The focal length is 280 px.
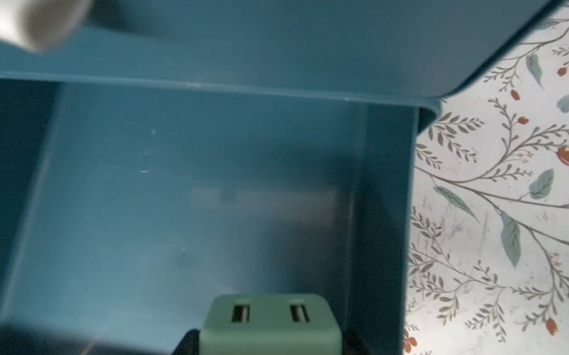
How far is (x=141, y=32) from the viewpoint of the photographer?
2.59 inches

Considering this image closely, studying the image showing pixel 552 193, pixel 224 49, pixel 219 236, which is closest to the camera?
pixel 224 49

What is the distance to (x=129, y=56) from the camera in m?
0.073

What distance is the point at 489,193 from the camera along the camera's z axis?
0.240 m

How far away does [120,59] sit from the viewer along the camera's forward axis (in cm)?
7.5

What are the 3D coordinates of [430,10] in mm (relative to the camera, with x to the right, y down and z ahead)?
(28, -30, 56)

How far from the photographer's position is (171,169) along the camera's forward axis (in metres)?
0.156

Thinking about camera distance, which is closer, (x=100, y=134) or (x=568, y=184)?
(x=100, y=134)

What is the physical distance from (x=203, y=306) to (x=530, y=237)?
25.4 centimetres

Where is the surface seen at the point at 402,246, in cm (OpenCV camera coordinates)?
(3.9, 2.2, 9.6)

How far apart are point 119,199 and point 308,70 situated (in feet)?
0.426

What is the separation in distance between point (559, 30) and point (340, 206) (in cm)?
30.4

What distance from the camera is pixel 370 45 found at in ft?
0.215

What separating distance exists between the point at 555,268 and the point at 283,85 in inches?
10.63

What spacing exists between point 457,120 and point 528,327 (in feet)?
0.522

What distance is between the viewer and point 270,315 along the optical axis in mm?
82

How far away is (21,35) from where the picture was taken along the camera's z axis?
46 millimetres

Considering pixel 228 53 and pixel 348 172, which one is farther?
pixel 348 172

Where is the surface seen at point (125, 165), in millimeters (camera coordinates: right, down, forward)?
(-89, -6, 156)

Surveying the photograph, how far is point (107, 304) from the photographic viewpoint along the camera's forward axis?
0.142m

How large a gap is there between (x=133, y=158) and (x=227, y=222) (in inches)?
2.49

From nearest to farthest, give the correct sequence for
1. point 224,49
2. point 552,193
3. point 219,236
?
point 224,49
point 219,236
point 552,193

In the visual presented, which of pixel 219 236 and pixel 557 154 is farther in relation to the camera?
pixel 557 154
